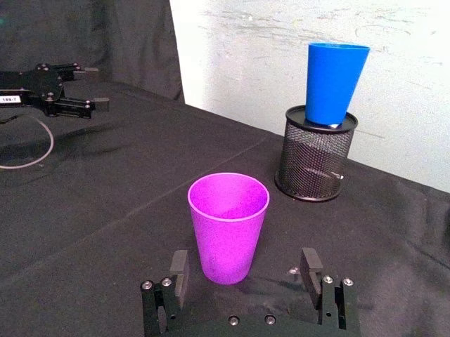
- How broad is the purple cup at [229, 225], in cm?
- 5.4 cm.
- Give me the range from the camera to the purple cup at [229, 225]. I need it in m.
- 0.188 m.
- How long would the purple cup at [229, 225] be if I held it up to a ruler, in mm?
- 95 mm.
